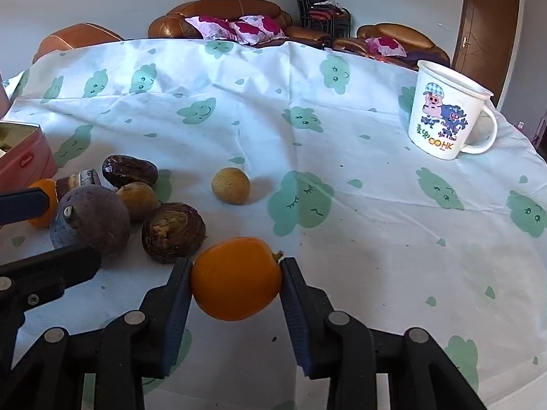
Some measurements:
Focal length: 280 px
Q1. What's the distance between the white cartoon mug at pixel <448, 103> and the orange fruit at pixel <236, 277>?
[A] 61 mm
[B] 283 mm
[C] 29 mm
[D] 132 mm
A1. B

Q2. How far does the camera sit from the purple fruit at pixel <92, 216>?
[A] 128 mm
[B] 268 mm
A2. A

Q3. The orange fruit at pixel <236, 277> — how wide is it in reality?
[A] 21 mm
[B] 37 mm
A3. B

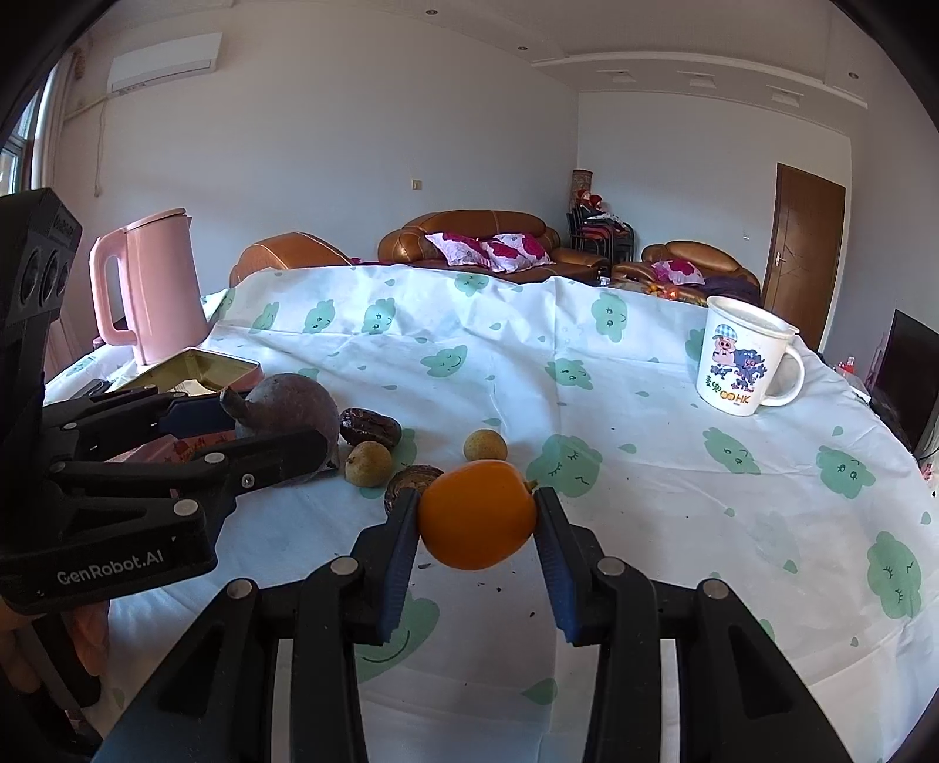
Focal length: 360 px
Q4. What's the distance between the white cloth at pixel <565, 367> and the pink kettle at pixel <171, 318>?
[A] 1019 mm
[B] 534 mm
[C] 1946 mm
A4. B

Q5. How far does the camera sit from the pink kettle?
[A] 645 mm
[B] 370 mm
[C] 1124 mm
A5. B

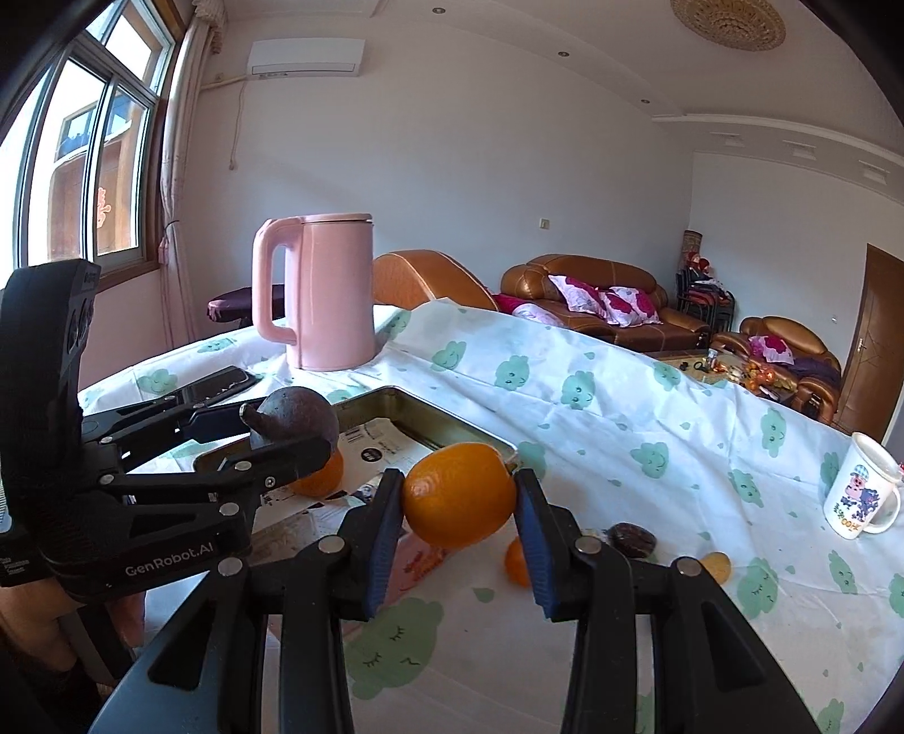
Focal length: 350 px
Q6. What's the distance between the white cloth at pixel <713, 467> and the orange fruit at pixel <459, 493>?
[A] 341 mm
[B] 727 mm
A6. A

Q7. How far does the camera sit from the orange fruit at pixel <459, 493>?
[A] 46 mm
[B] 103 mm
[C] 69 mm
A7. B

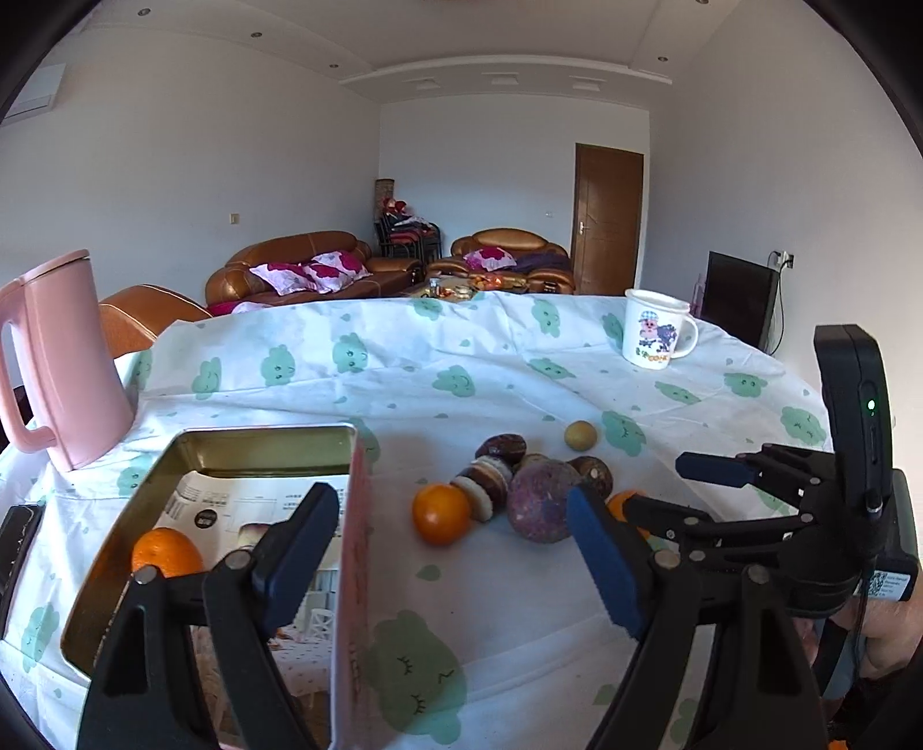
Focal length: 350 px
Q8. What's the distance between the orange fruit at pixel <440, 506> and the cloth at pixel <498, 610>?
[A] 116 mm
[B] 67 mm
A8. B

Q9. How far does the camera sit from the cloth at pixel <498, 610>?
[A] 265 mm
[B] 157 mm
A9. B

